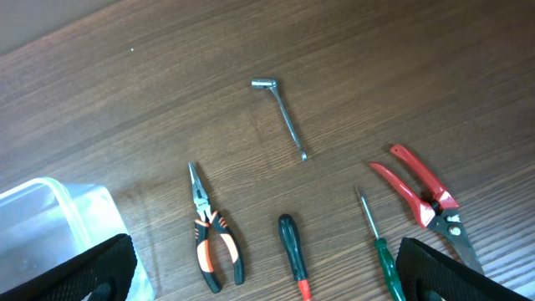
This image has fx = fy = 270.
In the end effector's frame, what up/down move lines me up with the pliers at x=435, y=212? The TCP, moving up or down in the gripper frame to center on the pliers at x=435, y=212, needs to go 13 centimetres down.
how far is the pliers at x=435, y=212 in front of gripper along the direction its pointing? The fingertips would draw even with the pliers at x=435, y=212 after a forward move of 19 centimetres.
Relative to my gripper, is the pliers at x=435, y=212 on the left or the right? Relative to the end effector, the pliers at x=435, y=212 falls on the right.
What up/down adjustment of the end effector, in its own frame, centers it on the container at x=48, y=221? The gripper's vertical error to the container at x=48, y=221, expressed in its own frame, is 18 centimetres down.
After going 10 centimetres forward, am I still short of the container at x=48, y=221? Yes
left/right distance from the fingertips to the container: The horizontal offset in the image from the tool tip to the container is 30 centimetres left.
